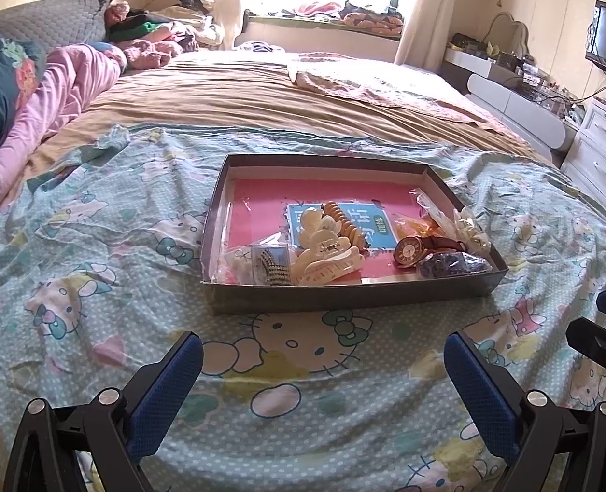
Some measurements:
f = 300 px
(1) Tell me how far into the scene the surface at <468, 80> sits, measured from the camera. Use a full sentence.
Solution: The surface at <468, 80> has a depth from the camera of 1.921 meters.
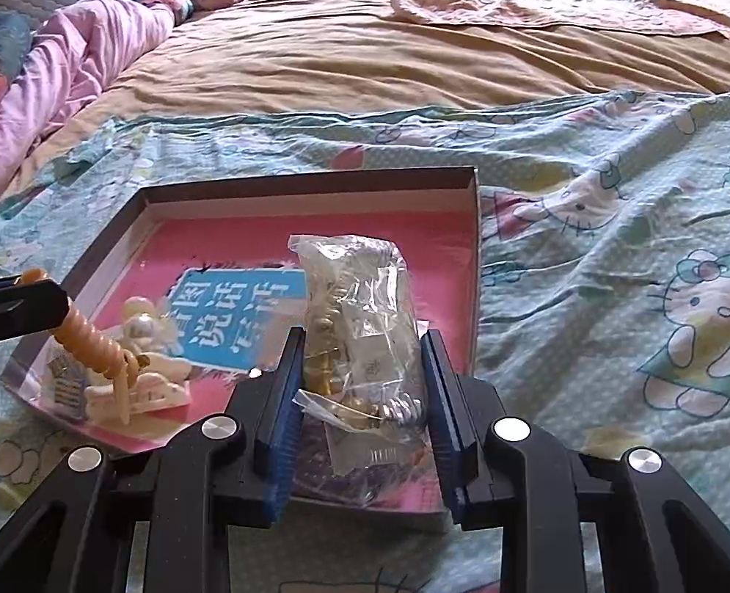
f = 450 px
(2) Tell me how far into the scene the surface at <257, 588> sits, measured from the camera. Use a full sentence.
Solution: The surface at <257, 588> has a depth from the camera of 0.176 meters.
